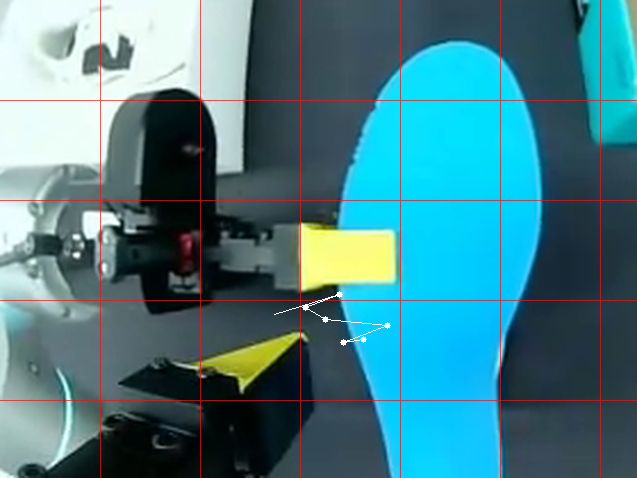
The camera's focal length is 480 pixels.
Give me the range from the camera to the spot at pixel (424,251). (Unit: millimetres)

205

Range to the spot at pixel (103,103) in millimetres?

650

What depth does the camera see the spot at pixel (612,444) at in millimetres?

438

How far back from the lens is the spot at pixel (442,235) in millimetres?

202

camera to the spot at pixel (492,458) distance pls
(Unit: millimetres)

227

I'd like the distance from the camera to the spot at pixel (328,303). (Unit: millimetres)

538

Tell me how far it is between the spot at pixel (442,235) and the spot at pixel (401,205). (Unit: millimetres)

22

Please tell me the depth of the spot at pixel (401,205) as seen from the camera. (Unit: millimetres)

207

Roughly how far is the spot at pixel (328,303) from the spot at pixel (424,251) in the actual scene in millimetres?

342

